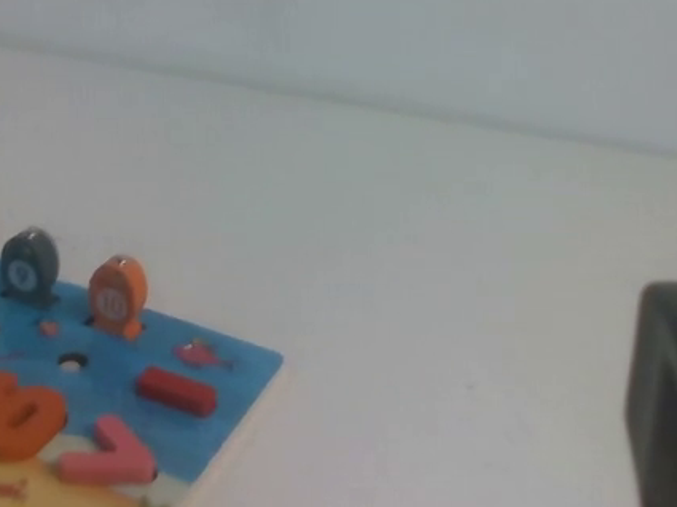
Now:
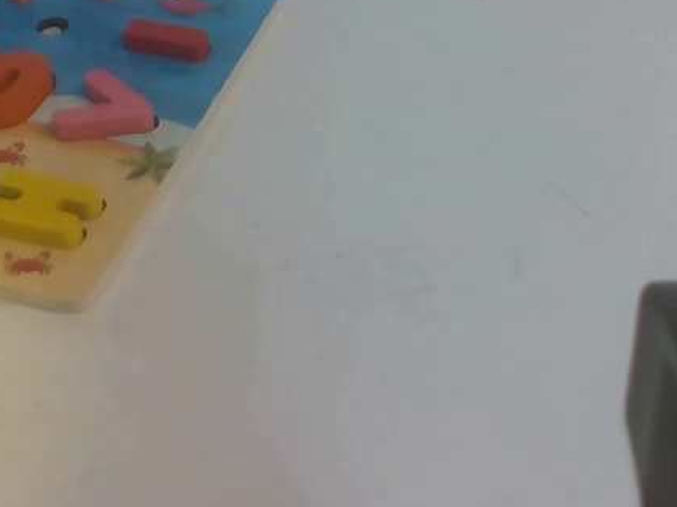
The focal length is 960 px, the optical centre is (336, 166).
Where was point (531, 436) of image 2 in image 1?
out of view
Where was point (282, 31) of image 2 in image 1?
[283, 394]
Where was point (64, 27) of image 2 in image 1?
[83, 364]
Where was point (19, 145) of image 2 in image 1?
[23, 482]
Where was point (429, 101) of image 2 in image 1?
[414, 489]
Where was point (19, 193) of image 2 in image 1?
out of view
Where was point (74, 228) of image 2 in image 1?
out of view
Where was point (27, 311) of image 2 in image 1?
out of view
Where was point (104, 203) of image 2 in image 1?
out of view
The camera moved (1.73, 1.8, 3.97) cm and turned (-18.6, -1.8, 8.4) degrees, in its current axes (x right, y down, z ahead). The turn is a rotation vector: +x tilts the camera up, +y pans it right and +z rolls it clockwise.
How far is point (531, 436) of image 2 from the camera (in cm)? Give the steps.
Match in image 1: out of view, so can't triangulate
Estimated depth ≈ 25.3 cm
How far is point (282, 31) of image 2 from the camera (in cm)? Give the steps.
Match in image 1: (283, 394)
Lens distortion: small
With the camera's turn undone = (283, 394) rotated by (18.6, 1.8, -8.4) degrees = (325, 82)
Disparity in y = 82 − 31 = 51 px
Pixels from centre = 82 − 166 = -84 px
Depth = (focal length × move down − pixels from centre × move ahead) / disparity = (960 × 1.8 − (-84) × 3.97) / 51 = (1728 − (-333.48)) / 51 = 2061.48 / 51 = 40.4 cm
